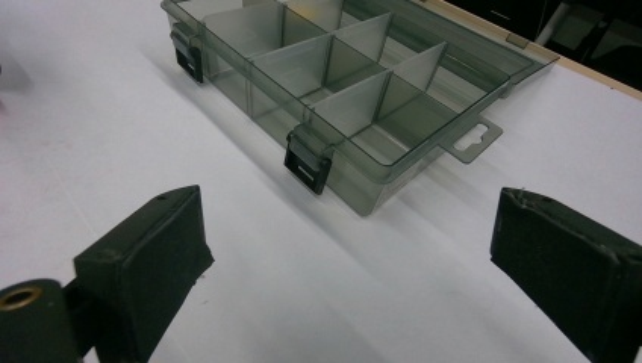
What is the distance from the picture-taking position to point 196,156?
183 millimetres

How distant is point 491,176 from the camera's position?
0.205 metres

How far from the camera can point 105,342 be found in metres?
0.060

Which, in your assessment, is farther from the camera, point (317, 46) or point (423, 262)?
point (317, 46)

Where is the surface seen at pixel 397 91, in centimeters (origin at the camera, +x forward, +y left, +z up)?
(19.2, -4.5, 5.2)

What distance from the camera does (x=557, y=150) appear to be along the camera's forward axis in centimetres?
23.1

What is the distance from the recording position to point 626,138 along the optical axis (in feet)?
0.823

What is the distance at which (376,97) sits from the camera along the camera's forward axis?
196 mm

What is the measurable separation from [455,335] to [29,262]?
7.09 inches

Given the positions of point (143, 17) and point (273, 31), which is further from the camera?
point (143, 17)

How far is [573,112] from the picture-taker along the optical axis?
0.865ft

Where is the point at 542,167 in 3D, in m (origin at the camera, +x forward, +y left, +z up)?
(0.217, -0.148, 0.009)

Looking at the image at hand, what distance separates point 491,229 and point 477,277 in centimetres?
3.3

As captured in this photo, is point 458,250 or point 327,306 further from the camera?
point 458,250

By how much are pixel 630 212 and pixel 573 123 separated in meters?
0.084

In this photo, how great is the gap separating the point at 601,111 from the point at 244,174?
29.4cm

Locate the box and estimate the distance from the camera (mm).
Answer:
[341,114], 182 mm

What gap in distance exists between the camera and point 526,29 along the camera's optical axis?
165.9cm
